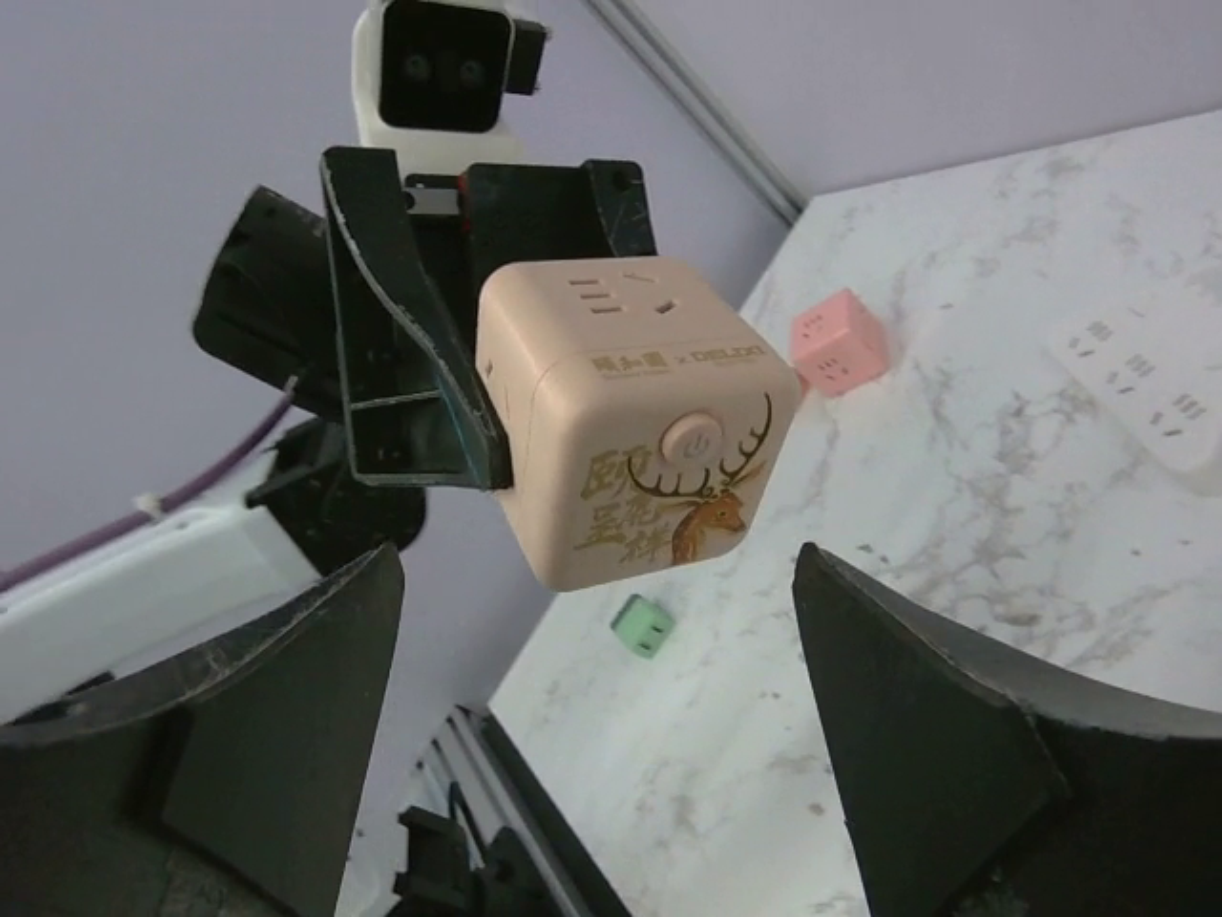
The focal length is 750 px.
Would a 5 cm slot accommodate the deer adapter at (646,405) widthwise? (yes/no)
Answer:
no
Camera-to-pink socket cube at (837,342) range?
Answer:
The camera is 61.7 cm from the pink socket cube at (837,342).
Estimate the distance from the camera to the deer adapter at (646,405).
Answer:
It's roughly 14.3 cm from the lens.
